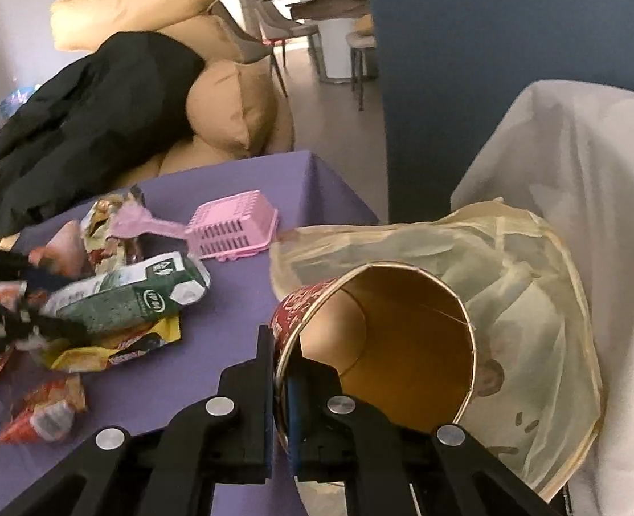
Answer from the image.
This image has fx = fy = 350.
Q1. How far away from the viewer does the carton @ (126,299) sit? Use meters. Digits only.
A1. 0.224

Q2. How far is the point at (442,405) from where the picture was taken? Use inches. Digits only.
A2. 4.7

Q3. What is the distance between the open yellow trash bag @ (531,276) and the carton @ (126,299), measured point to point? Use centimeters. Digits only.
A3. 29.7

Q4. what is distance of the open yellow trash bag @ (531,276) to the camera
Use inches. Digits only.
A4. 9.1

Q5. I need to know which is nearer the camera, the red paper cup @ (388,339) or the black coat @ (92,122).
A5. red paper cup

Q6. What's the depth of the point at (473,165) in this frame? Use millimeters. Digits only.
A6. 369

